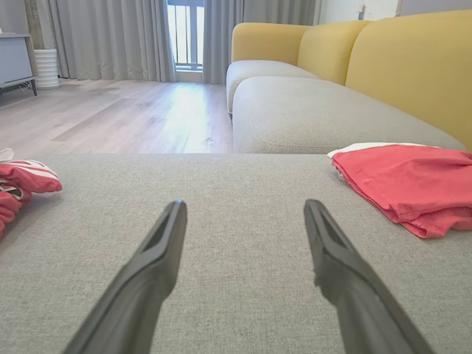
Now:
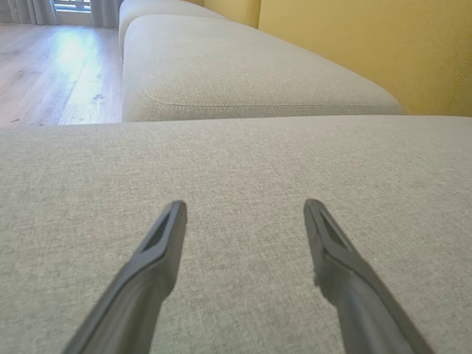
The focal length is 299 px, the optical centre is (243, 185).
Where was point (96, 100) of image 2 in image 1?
[207, 142]
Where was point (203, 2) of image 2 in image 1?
[297, 62]
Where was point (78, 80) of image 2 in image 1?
[194, 126]
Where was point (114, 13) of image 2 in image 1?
[221, 72]
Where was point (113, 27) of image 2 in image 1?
[219, 84]
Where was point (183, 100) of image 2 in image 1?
[285, 142]
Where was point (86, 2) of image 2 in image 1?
[199, 63]
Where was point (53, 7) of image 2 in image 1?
[174, 68]
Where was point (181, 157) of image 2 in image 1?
[293, 169]
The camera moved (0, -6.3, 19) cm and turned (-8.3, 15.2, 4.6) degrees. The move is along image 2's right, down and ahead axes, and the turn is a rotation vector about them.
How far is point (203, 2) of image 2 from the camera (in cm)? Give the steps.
Same point in image 1: (297, 62)
Lens distortion: small
Without the rotation = (297, 62) rotated by (8.3, -15.2, -4.6) degrees = (205, 8)
Shift in y = 8 - 2 = 6 px, too small to triangulate
Estimated depth ~ 234.3 cm
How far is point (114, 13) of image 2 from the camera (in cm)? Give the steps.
Same point in image 1: (221, 72)
Lens distortion: small
Without the rotation = (221, 72) rotated by (8.3, -15.2, -4.6) degrees = (120, 16)
Shift in x = 120 - 114 = 6 px, too small to triangulate
Estimated depth ~ 296.9 cm
